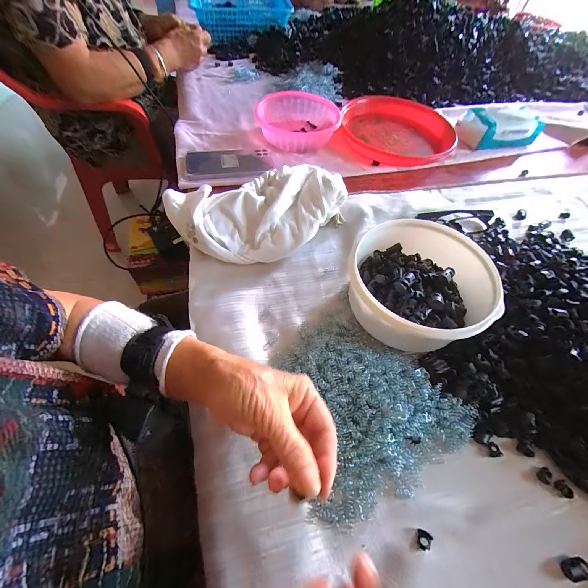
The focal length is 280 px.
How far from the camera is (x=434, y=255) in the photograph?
1.457 ft

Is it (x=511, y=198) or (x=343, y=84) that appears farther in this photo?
(x=343, y=84)

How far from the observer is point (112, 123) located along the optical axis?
2.596 feet

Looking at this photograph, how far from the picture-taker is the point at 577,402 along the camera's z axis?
0.276 meters

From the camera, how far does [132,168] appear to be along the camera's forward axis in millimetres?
923

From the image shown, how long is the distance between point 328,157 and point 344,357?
48.0 cm

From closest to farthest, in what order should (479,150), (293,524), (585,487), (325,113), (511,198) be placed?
(293,524) → (585,487) → (511,198) → (479,150) → (325,113)

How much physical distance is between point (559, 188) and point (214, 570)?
2.672 ft

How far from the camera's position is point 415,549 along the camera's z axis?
24.1 centimetres

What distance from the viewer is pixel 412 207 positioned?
1.503ft

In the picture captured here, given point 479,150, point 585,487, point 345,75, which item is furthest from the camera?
point 345,75

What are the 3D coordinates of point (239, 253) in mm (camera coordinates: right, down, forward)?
(-78, -59, 399)

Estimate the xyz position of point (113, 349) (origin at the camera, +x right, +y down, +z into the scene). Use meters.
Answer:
(-0.166, 0.052, 0.254)

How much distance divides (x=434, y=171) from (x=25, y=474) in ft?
2.352

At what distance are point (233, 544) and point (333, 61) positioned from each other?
1.020 meters

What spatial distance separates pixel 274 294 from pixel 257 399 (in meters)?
0.193

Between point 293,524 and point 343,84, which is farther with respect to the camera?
point 343,84

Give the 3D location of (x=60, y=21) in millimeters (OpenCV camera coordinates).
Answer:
(-484, -563, 571)

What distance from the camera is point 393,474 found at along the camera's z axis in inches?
10.46

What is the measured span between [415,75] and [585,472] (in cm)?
93.5

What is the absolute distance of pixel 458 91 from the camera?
0.756 m

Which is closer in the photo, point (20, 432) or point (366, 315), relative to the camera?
point (20, 432)

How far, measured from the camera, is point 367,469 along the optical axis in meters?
0.265
